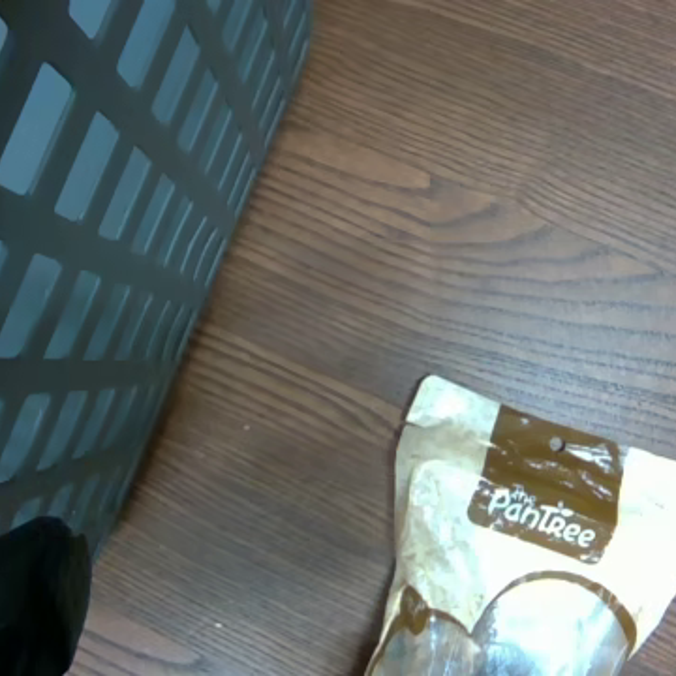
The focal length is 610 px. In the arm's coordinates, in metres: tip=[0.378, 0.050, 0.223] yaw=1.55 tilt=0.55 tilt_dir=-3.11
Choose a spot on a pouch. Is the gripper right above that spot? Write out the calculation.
Pouch: pixel (547, 507)
Where the gripper would land: (384, 446)
Gap right in the image ≈ 0.081 m
Gap up in the image ≈ -0.028 m
Image right, in the arm's axes = (cos(yaw), sin(yaw)) = (cos(1.55), sin(1.55)) = (0.021, 1.000)
Image up, in the arm's axes = (-sin(yaw), cos(yaw)) = (-1.000, 0.021)
Move = gap right · image right + gap up · image up = 0.081 · (0.021, 1.000) + (-0.028) · (-1.000, 0.021) = (0.030, 0.080) m
Target = tip + move = (0.378, 0.050) + (0.030, 0.080) = (0.408, 0.130) m
Length of the move = √(0.030² + 0.080²) = 0.085 m
Lined up (within 0.02 m)? 0.085 ≥ 0.02, so no
